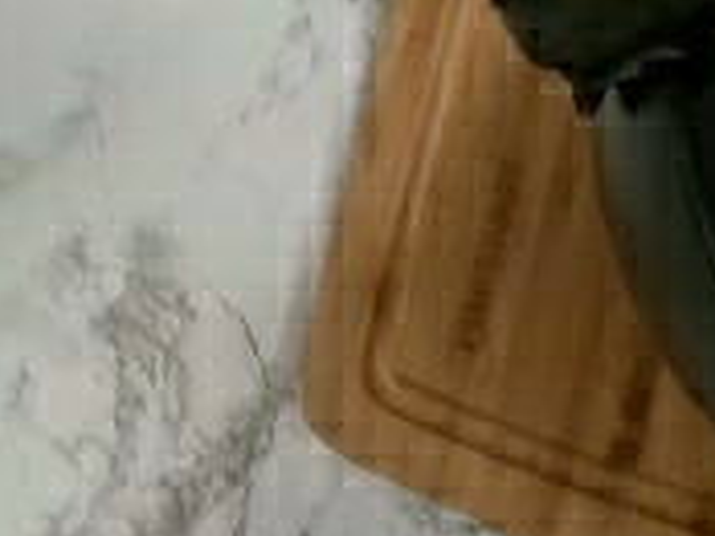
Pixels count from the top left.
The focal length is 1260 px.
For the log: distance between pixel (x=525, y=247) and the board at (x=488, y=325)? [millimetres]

21 millimeters

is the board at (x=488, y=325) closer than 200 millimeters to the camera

no

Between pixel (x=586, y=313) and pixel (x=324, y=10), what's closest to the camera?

pixel (x=586, y=313)

